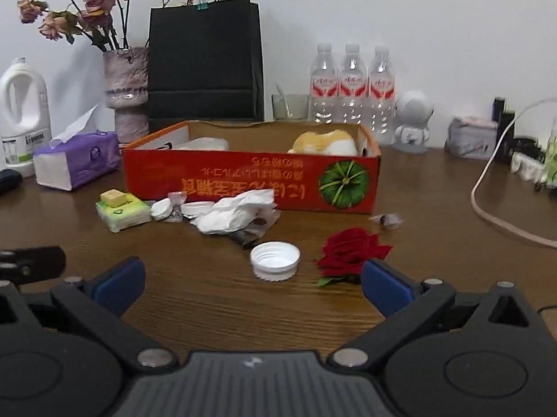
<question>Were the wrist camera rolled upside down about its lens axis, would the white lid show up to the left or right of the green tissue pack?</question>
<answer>left</answer>
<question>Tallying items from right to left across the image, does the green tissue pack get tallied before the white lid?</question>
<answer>no</answer>
